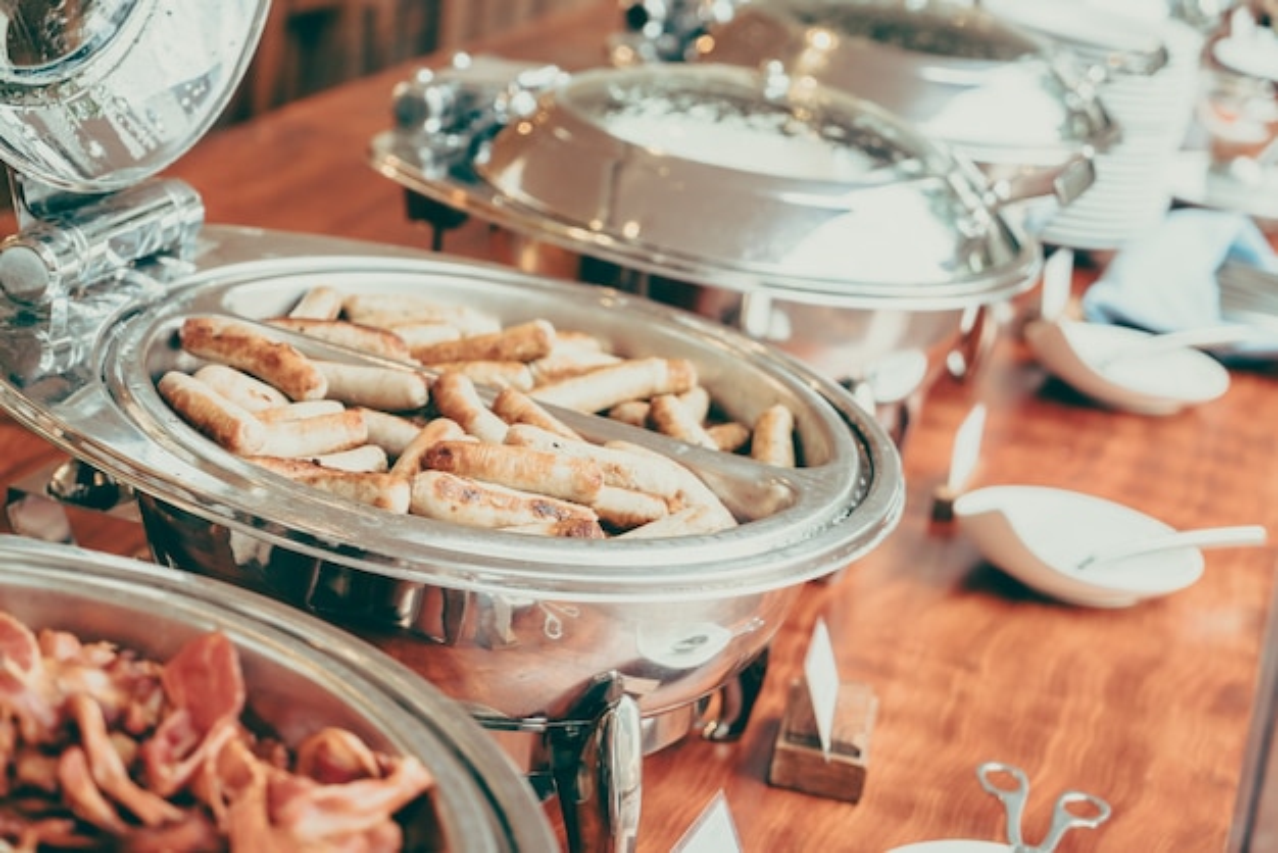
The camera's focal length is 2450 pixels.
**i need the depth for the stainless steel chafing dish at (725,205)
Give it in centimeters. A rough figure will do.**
150cm

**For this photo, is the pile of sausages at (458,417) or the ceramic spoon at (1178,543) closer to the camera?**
the pile of sausages

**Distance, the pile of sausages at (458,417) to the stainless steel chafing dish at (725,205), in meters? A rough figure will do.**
0.32m

